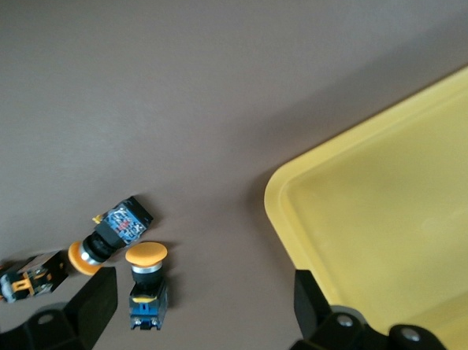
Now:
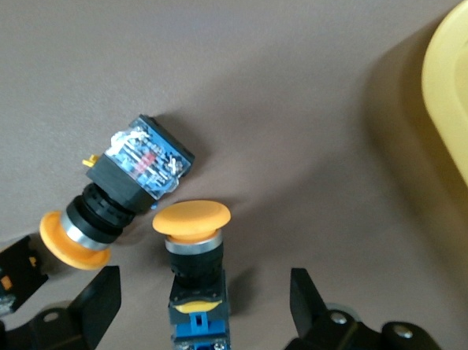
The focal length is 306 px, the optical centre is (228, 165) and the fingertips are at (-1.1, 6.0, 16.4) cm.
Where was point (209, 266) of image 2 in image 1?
[153, 279]
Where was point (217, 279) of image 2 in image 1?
[156, 287]
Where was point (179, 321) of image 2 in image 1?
[134, 306]
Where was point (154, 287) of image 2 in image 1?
[126, 286]
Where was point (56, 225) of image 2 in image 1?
[76, 250]
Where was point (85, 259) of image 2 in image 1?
[89, 269]
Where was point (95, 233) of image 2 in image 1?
[95, 257]
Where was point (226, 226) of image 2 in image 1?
[164, 259]
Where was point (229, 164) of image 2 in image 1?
[173, 224]
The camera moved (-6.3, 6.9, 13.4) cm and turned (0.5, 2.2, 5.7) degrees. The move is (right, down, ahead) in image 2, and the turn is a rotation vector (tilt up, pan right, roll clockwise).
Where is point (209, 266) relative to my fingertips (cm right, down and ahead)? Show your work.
Match in image 1: (153, 279)
Lens distortion: small
Corrected for the turn = (153, 279) rotated by (-0.5, -2.2, -5.7) degrees = (152, 291)
Parallax in x = 152 - 209 = -57 px
Pixels from centre = 152 - 228 = -76 px
Depth = (focal length * move right - pixels from centre * move ahead) / parallax = (306 * (-6.3) - (-76) * 13.4) / (-57) = (-1927.8 - (-1018.4)) / (-57) = -909.4 / (-57) = 16.0 cm
Right of the camera = (x - centre x) * depth / focal length = (209 - 228) * 16.0 / 306 = -1.0 cm
Down from the camera = (y - centre y) * depth / focal length = (266 - 165) * 16.0 / 306 = 5.3 cm
From the fingertips = (right, down, depth) - fingertips = (-1.0, 5.3, 16.0) - (-1.1, 6.0, 16.4) = (0.1, -0.7, -0.4) cm
If I closed now, would that point be between the fingertips? yes
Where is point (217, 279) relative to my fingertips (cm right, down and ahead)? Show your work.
Match in image 1: (156, 287)
Lens distortion: small
Corrected for the turn = (156, 287) rotated by (-0.5, -2.2, -5.7) degrees = (156, 298)
Parallax in x = 156 - 217 = -61 px
Pixels from centre = 156 - 228 = -72 px
Depth = (focal length * move right - pixels from centre * move ahead) / parallax = (306 * (-6.3) - (-72) * 13.4) / (-61) = (-1927.8 - (-964.8)) / (-61) = -963 / (-61) = 15.8 cm
Right of the camera = (x - centre x) * depth / focal length = (217 - 228) * 15.8 / 306 = -0.6 cm
Down from the camera = (y - centre y) * depth / focal length = (279 - 165) * 15.8 / 306 = 5.9 cm
From the fingertips = (right, down, depth) - fingertips = (-0.6, 5.9, 15.8) - (-1.1, 6.0, 16.4) = (0.5, -0.1, -0.6) cm
If I closed now, would that point be between the fingertips? yes
